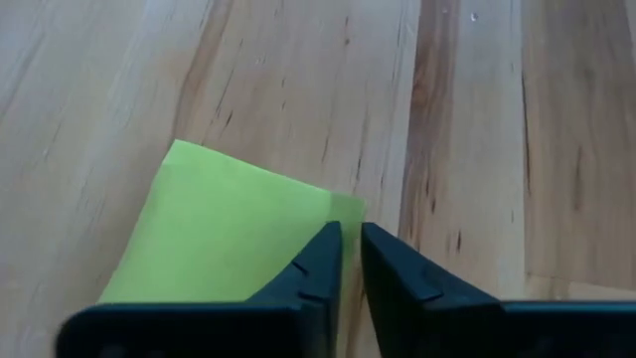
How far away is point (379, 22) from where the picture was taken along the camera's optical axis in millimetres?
142

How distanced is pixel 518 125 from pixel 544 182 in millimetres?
23

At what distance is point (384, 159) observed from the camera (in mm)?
122

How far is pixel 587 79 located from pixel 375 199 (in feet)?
0.324

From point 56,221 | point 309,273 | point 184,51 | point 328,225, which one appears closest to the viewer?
point 309,273

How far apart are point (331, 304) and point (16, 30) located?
0.646 ft

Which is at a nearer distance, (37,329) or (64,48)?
(37,329)

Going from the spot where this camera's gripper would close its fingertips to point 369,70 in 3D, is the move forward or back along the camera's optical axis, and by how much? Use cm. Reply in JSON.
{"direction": "forward", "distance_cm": 2.5}

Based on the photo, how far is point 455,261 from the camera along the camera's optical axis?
0.359 feet

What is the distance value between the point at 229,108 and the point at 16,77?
0.101 meters

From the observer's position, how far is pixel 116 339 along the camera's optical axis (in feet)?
0.116

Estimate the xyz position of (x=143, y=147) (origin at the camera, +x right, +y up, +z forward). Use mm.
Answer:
(-73, 13, 130)

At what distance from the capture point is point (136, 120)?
0.134m

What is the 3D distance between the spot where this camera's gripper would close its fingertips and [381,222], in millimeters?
12

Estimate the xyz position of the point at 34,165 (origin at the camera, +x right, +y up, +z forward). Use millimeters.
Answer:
(-118, 6, 130)

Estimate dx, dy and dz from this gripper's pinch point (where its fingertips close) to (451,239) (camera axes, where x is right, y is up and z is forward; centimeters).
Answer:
(3.4, -0.2, 0.3)

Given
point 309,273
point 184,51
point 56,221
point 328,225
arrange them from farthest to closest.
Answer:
point 184,51, point 56,221, point 328,225, point 309,273

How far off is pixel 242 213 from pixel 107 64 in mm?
101

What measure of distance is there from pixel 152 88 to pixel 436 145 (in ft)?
0.396

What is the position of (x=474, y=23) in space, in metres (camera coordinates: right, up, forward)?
(0.065, 0.067, 0.138)

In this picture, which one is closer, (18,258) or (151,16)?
(18,258)

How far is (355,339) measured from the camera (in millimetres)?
104

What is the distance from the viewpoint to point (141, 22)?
150 mm

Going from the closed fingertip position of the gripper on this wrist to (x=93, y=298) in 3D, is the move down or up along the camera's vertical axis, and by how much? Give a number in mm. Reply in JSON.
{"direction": "down", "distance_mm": 23}

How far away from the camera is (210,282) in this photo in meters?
0.101

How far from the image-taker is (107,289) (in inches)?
3.92
